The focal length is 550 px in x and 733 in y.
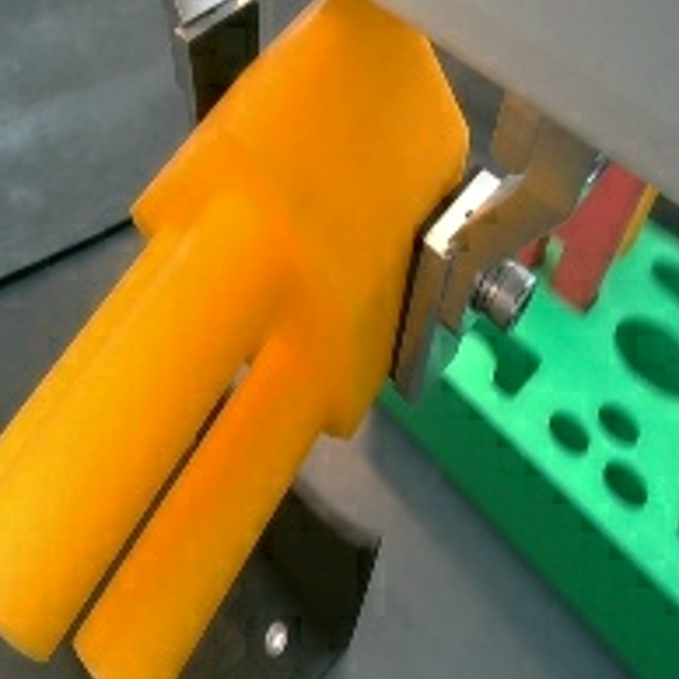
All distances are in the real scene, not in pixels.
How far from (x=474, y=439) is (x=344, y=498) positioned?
77mm

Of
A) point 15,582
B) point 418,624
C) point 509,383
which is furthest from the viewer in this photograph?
point 509,383

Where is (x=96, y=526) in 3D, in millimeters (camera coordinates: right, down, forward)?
(-39, 23, 84)

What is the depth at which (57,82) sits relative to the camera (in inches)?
15.38

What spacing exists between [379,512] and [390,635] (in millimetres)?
54

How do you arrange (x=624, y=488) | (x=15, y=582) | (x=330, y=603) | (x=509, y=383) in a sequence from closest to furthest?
1. (x=15, y=582)
2. (x=330, y=603)
3. (x=624, y=488)
4. (x=509, y=383)

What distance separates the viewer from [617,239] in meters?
0.337

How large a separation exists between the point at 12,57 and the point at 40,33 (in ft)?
0.086

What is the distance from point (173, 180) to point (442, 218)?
0.056 m

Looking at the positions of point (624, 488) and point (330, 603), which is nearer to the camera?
point (330, 603)

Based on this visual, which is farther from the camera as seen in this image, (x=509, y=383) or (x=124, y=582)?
(x=509, y=383)

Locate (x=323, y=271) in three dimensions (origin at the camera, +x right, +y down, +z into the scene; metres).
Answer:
(-0.003, -0.010, 0.103)

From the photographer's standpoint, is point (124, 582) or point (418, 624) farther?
point (418, 624)

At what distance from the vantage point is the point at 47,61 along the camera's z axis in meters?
0.387

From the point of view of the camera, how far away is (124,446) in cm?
8.7

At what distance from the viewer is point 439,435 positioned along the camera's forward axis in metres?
0.328

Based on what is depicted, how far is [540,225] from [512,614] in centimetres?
23.3

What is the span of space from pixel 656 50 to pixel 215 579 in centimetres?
9.2

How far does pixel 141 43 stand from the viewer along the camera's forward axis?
1.422 feet

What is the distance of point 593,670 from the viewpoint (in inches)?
11.09

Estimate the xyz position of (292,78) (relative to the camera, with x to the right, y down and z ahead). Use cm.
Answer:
(-0.9, -3.7, 10.4)

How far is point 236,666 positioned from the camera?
0.801 ft

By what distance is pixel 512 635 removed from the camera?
285mm
